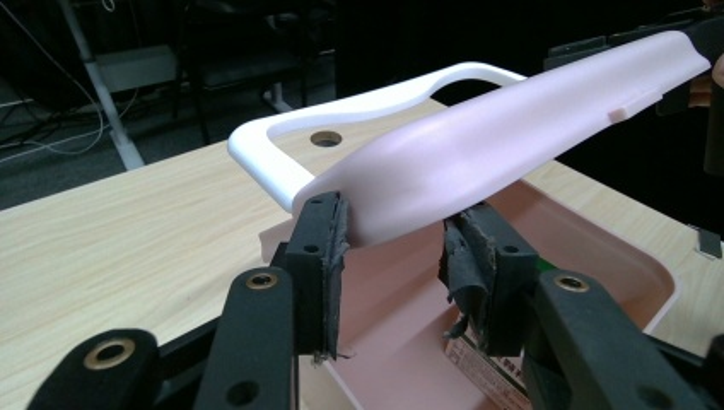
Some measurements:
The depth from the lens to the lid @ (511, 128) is 11.0 centimetres.
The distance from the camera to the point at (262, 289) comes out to 6.6 centimetres.
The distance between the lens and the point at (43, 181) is 140.5 centimetres.
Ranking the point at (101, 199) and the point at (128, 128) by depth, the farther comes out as the point at (128, 128).
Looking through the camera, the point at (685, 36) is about 19.9 centimetres away.
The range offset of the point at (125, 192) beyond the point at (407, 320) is 12.1 centimetres.
